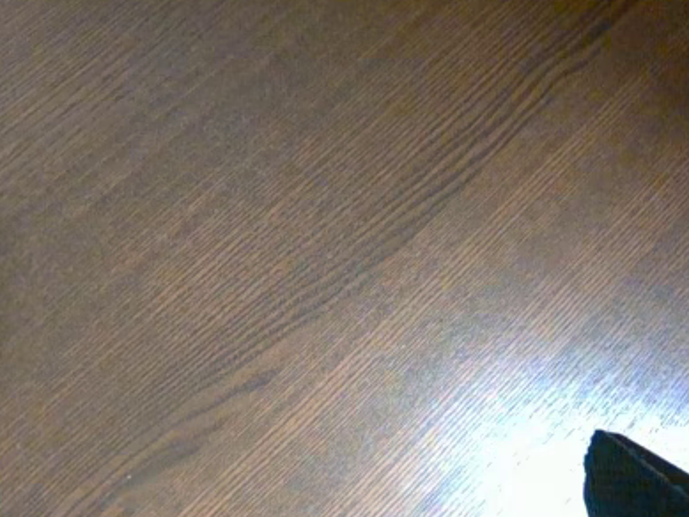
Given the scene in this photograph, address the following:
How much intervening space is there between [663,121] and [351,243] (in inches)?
8.27

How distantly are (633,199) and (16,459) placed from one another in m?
0.368

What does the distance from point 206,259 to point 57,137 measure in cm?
11.0

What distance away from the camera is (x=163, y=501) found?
0.897ft

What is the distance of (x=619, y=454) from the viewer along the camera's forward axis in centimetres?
9.0

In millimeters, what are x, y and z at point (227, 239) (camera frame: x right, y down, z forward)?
(-64, -10, 309)

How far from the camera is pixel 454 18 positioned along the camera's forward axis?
36.7cm

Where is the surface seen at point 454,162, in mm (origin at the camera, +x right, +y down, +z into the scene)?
(62, -56, 344)

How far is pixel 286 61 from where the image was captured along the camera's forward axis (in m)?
0.339

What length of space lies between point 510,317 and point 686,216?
127 mm

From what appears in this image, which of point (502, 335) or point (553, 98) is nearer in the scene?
point (502, 335)

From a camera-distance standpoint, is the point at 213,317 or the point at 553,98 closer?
the point at 213,317

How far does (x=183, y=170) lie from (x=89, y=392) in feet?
0.422

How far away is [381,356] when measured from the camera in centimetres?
31.1

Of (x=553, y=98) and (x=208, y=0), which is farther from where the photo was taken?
(x=553, y=98)

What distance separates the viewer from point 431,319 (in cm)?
32.0

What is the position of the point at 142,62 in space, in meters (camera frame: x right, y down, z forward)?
(-0.118, -0.114, 0.323)

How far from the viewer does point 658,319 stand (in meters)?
0.346

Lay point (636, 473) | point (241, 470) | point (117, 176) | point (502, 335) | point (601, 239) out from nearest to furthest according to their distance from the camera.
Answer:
point (636, 473) < point (241, 470) < point (117, 176) < point (502, 335) < point (601, 239)

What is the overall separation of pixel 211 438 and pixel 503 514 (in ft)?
0.506

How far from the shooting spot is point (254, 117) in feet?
1.076

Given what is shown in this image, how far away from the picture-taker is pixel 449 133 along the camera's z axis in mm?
348

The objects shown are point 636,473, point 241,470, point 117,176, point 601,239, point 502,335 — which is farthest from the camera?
point 601,239
